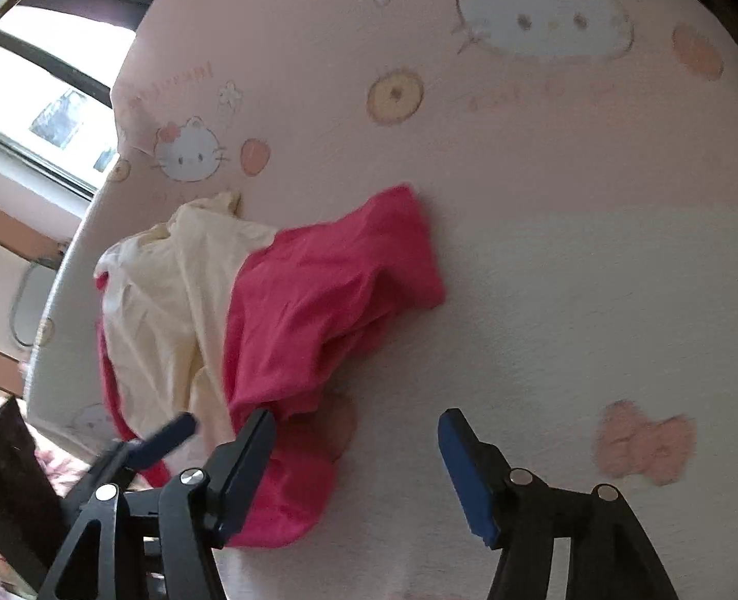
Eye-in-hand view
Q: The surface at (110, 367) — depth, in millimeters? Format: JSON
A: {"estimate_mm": 259}
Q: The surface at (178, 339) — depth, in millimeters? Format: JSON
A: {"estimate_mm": 249}
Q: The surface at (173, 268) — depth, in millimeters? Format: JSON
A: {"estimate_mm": 271}
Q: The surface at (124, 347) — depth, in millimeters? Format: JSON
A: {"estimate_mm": 257}
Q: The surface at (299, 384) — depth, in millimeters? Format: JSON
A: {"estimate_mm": 157}
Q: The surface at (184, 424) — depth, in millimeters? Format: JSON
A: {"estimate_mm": 177}
